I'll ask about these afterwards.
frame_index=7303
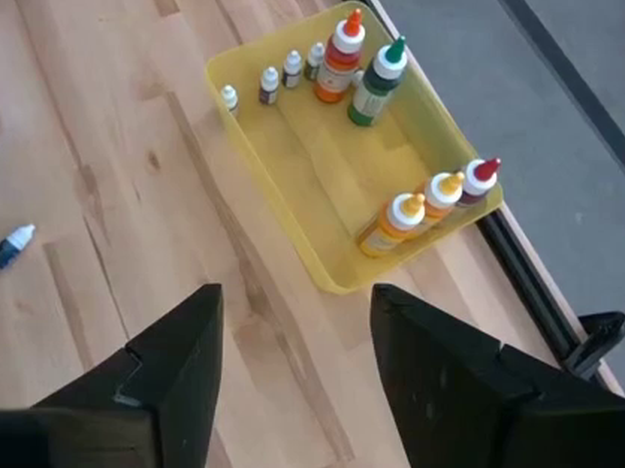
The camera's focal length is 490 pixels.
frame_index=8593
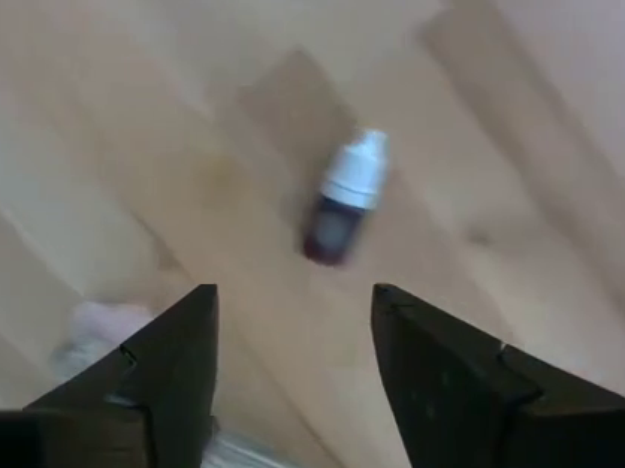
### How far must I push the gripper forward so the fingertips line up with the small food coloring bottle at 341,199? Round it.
Around 6 centimeters.

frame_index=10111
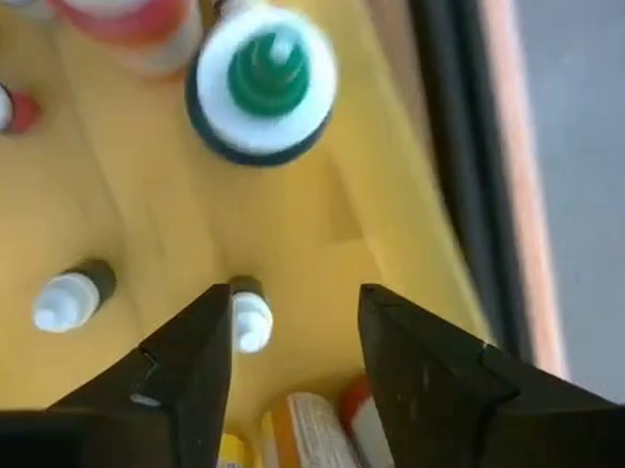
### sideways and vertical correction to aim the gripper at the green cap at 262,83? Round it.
Left 1 centimeter, then up 5 centimeters.

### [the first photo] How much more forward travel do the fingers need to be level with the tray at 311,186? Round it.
Around 38 centimeters.

